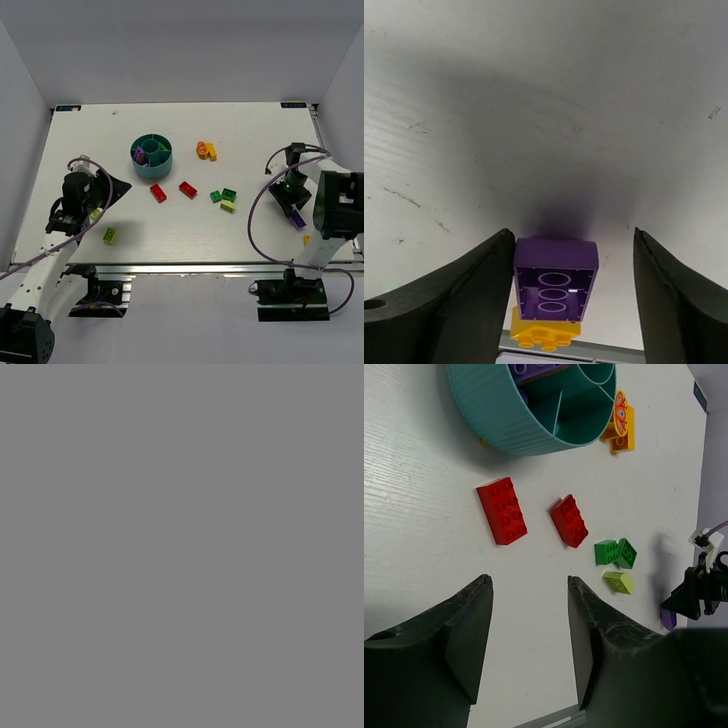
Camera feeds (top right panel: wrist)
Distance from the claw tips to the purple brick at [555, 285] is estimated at 23 mm.
